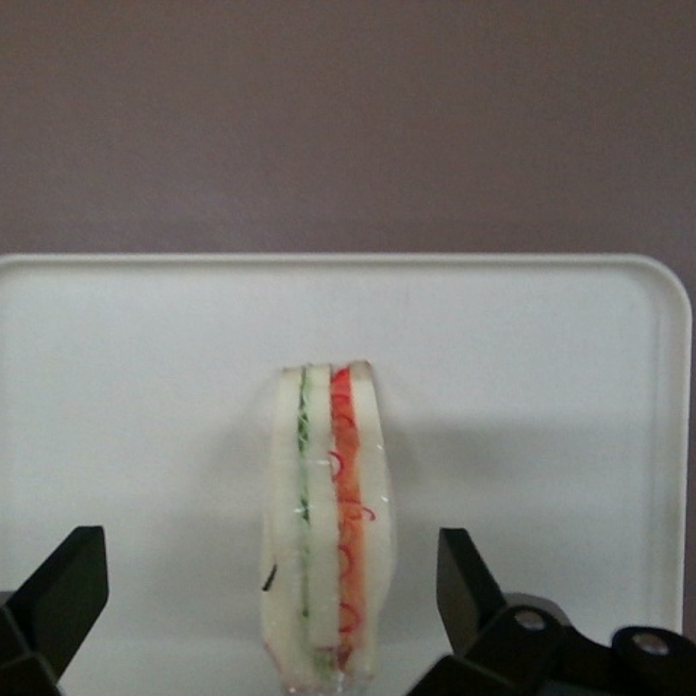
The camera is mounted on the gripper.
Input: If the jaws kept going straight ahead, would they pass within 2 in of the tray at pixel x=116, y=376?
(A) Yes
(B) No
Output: B
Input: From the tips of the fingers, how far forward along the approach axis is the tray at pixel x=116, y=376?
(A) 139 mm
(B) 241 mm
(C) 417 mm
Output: A
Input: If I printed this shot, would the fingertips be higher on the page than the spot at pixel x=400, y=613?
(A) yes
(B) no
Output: A
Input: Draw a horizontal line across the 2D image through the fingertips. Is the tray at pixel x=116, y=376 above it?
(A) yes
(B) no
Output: A
